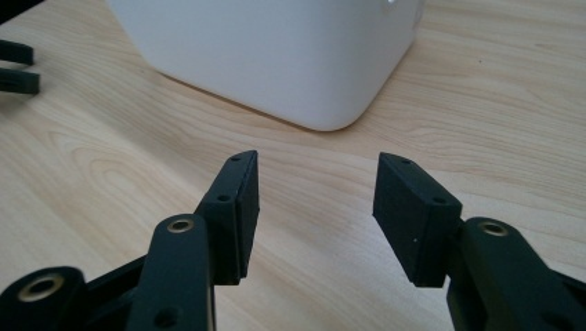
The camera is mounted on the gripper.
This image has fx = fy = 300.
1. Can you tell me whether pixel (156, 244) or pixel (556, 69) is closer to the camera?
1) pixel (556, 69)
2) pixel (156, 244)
2)
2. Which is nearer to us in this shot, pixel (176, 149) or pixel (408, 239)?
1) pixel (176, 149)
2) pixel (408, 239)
2)
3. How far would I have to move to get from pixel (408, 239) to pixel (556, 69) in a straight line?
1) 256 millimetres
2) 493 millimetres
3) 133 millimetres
1)
